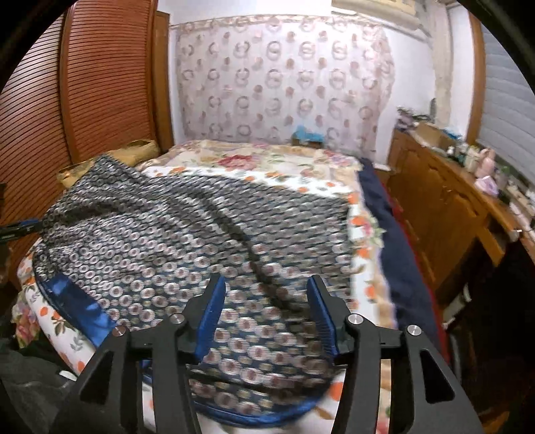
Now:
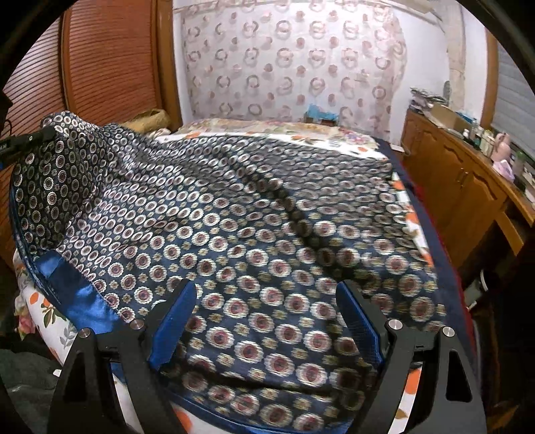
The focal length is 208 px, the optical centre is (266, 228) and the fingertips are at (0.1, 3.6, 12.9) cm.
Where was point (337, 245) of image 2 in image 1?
[277, 283]
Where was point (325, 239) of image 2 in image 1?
[270, 278]
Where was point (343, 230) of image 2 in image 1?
[286, 271]
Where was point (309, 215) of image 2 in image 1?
[262, 258]
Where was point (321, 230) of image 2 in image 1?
[266, 271]
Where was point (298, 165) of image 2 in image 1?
[262, 207]
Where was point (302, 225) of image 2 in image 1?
[255, 265]
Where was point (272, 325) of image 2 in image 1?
[227, 337]
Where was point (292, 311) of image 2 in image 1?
[242, 329]
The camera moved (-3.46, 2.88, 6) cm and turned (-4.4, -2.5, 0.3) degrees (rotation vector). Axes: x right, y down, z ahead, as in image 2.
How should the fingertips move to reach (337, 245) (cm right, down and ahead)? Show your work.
In image 1: (277, 283)
Lens distortion: small
Without the rotation = (277, 283) rotated by (4.4, 2.5, -0.3) degrees = (286, 266)
Shift in x = 286 - 337 = -51 px
Pixels from centre = 286 - 266 = 20 px
Depth = (focal length · move right - pixels from centre · move ahead) / shift = (208 · (-3.46) - 20 · 6) / (-51) = (-719.68 - 120) / (-51) = -839.68 / (-51) = 16.5 cm
Right of the camera ≈ 5.9 cm
Down from the camera ≈ 1.4 cm
From the fingertips = (right, down, depth) - fingertips = (5.9, 1.4, 16.5) - (0.1, 3.6, 12.9) = (5.8, -2.2, 3.6) cm
Is that point where the fingertips would close? no
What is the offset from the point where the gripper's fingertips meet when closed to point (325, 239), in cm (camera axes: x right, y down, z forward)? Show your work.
In image 1: (270, 278)
Lens distortion: small
Without the rotation = (270, 278) rotated by (4.4, 2.5, -0.3) degrees = (279, 261)
Shift in x = 279 - 325 = -46 px
Pixels from centre = 279 - 266 = 13 px
Depth = (focal length · move right - pixels from centre · move ahead) / shift = (208 · (-3.46) - 13 · 6) / (-46) = (-719.68 - 78) / (-46) = -797.68 / (-46) = 17.3 cm
Right of the camera ≈ 5.1 cm
Down from the camera ≈ 0.9 cm
From the fingertips = (right, down, depth) - fingertips = (5.1, 0.9, 17.3) - (0.1, 3.6, 12.9) = (5.0, -2.7, 4.4) cm
Is that point where the fingertips would close? no
